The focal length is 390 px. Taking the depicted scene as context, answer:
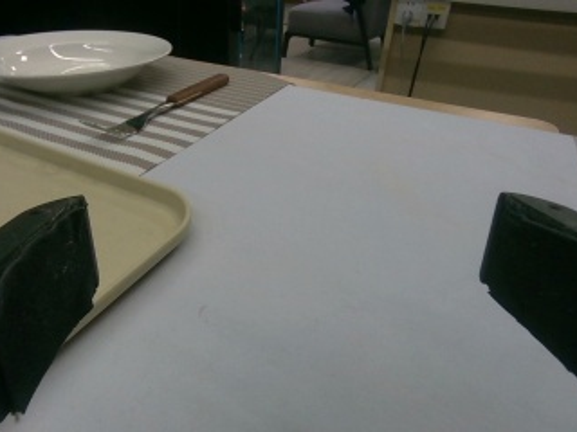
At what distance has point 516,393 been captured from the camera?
6.12 inches

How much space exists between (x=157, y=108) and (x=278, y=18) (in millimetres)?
1906

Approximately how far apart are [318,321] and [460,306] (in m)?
0.070

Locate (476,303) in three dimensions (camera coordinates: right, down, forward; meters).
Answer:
(0.090, 0.042, 0.193)

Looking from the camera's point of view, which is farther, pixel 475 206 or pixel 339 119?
pixel 339 119

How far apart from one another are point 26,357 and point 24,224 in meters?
0.023

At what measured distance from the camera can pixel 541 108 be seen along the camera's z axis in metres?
1.381

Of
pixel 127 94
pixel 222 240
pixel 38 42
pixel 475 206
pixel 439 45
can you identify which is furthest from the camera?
pixel 439 45

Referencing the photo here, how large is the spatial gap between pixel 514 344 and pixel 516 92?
1.468 metres

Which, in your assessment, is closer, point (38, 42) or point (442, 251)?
point (442, 251)

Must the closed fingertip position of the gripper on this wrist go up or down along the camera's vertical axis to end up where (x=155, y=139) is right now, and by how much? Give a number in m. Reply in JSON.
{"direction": "up", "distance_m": 0.071}

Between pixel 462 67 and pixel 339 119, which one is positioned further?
pixel 462 67

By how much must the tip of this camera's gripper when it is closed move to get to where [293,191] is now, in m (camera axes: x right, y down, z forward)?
(0.002, -0.023, 0.156)

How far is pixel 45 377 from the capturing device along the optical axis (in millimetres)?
144

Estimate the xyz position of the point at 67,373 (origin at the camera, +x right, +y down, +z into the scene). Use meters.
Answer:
(-0.086, 0.062, 0.146)

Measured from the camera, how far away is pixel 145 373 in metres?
0.149

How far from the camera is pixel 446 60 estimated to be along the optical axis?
141.6cm

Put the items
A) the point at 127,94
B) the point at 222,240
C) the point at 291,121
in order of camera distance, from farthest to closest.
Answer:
the point at 127,94
the point at 291,121
the point at 222,240

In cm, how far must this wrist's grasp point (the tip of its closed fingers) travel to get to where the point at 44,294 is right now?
6.5

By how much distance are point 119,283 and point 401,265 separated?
14.1cm

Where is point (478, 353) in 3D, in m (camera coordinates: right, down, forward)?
(0.079, 0.058, 0.169)

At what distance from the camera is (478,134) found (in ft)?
1.228

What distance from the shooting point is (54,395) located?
139 mm

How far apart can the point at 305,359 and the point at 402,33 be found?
150.2cm

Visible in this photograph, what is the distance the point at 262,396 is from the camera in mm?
146

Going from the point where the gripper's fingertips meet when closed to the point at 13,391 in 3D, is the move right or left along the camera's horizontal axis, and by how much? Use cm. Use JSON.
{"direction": "left", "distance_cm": 4.3}

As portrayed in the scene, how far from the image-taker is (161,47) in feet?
1.482
